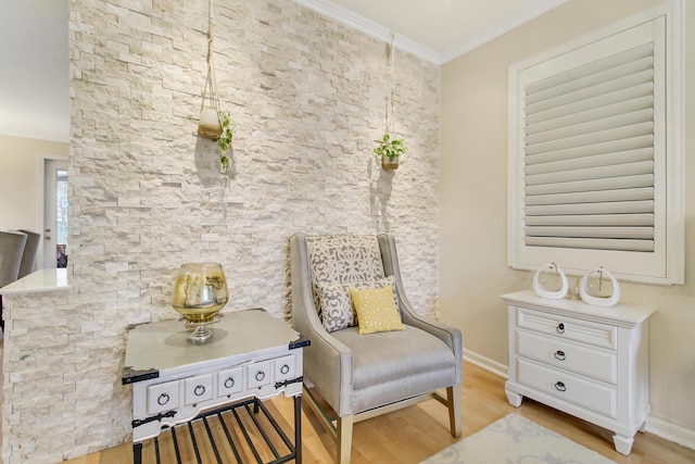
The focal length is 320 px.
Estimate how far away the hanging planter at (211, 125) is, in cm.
177.9
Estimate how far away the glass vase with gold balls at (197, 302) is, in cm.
145.1
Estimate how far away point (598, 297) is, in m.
1.964
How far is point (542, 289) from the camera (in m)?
2.129
